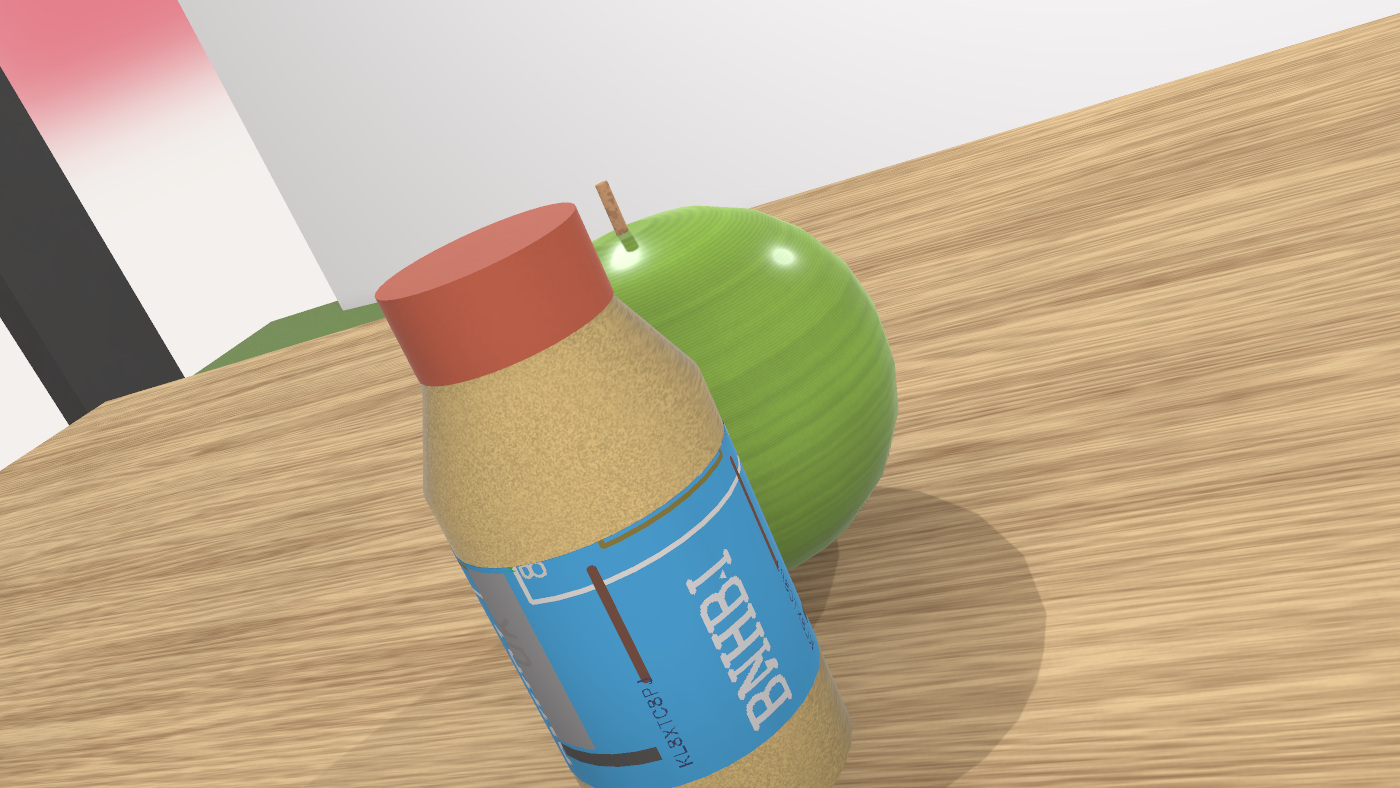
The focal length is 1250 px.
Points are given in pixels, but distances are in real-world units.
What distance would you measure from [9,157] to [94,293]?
0.770 ft

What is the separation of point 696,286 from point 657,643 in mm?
70

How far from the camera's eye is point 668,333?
21.3 centimetres

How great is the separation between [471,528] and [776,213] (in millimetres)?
365

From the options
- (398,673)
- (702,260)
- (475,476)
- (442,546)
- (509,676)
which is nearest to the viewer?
(475,476)

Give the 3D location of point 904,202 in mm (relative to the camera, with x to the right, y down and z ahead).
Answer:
(74, -70, 456)

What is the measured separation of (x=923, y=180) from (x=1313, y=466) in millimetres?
276

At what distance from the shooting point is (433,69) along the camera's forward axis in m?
4.98

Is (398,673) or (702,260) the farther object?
(398,673)

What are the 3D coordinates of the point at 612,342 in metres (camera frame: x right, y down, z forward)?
(-0.012, -0.007, 0.167)

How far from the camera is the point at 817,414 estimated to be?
0.22 m

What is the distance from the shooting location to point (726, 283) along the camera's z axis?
21.7 cm

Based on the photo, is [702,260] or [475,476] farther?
[702,260]

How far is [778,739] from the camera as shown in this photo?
0.593ft

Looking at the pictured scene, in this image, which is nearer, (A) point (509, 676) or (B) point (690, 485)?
(B) point (690, 485)

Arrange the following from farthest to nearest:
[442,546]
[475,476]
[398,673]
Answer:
[442,546] → [398,673] → [475,476]

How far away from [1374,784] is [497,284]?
0.405 feet

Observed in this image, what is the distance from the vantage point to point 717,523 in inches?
6.79

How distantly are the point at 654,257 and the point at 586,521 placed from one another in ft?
0.24

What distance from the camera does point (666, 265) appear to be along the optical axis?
0.22m

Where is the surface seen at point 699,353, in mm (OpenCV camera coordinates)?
(0, -7, 212)

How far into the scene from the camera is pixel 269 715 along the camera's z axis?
28.3 centimetres

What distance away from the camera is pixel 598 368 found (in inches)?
6.48
